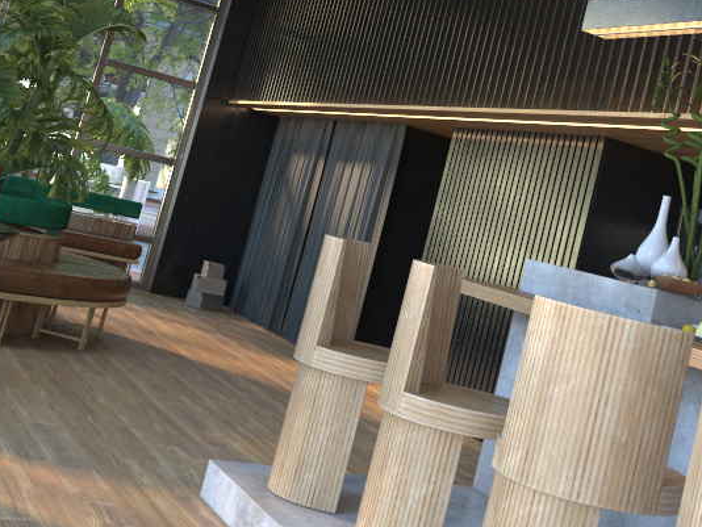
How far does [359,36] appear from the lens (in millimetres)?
9581

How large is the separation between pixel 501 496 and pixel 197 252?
9.50m

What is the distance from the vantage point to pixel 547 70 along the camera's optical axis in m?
6.82

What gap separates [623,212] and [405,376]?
3669mm

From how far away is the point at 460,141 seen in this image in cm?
871

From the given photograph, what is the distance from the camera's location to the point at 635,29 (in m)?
5.04

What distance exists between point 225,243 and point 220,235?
0.33 ft

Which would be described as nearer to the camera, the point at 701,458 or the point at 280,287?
the point at 701,458

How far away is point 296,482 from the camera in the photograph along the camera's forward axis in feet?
14.9

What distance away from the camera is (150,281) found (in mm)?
12424

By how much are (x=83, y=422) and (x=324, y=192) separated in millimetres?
5219

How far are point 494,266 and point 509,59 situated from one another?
143 cm

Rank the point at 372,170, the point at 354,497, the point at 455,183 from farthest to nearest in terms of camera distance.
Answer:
1. the point at 372,170
2. the point at 455,183
3. the point at 354,497

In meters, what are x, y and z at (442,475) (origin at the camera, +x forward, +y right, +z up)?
(3.74, 0.29, -0.65)

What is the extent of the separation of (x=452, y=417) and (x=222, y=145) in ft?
29.6

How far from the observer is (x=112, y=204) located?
1215 centimetres

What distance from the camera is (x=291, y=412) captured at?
463 centimetres

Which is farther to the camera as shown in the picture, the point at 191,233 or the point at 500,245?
the point at 191,233

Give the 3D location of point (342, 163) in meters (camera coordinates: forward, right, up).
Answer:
(10.59, -0.08, 0.89)

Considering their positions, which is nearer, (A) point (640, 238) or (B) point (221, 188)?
(A) point (640, 238)

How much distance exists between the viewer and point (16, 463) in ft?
16.3

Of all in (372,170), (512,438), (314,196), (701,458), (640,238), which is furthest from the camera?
(314,196)

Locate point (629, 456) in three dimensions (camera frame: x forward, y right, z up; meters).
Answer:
(3.00, 0.71, -0.50)
